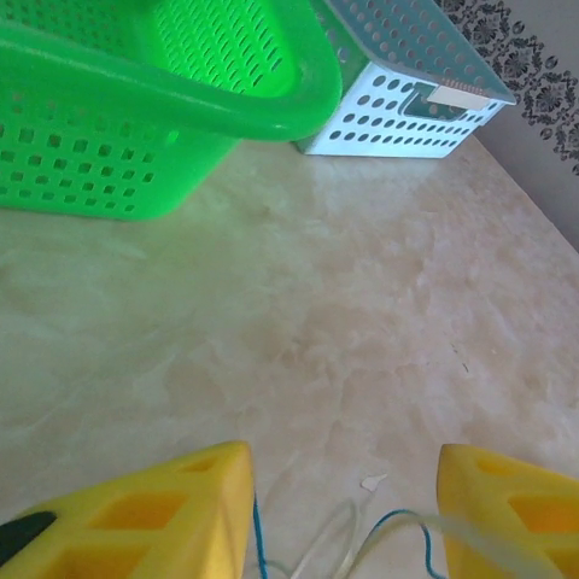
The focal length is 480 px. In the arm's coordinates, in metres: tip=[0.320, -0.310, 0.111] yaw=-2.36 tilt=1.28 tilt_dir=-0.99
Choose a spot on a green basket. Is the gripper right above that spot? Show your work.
Green basket: at (104, 105)
Spot straight below the gripper: (179, 568)
Error right in the image ≈ -0.072 m
Error up in the image ≈ 0.076 m
Image right, in the arm's axes = (cos(yaw), sin(yaw)) = (cos(-2.36), sin(-2.36)) = (-0.710, -0.704)
Image up, in the arm's axes = (-sin(yaw), cos(yaw)) = (0.704, -0.710)
Move = error right · image right + error up · image up = -0.072 · (-0.710, -0.704) + 0.076 · (0.704, -0.710) = (0.105, -0.003) m
Target = tip + move = (0.320, -0.310) + (0.105, -0.003) = (0.425, -0.313) m
Distance to move = √(0.105² + (-0.003)²) = 0.105 m
Lined up (within 0.02 m)? 0.105 ≥ 0.02, so no
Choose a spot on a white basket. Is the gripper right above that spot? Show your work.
White basket: at (420, 89)
Spot straight below the gripper: (179, 568)
Error right in the image ≈ 0.062 m
Error up in the image ≈ 0.268 m
Image right, in the arm's axes = (cos(yaw), sin(yaw)) = (cos(-2.36), sin(-2.36)) = (-0.710, -0.704)
Image up, in the arm's axes = (-sin(yaw), cos(yaw)) = (0.704, -0.710)
Move = error right · image right + error up · image up = 0.062 · (-0.710, -0.704) + 0.268 · (0.704, -0.710) = (0.145, -0.234) m
Target = tip + move = (0.320, -0.310) + (0.145, -0.234) = (0.465, -0.544) m
Distance to move = √(0.145² + (-0.234)²) = 0.275 m
Lined up (within 0.02 m)? 0.275 ≥ 0.02, so no
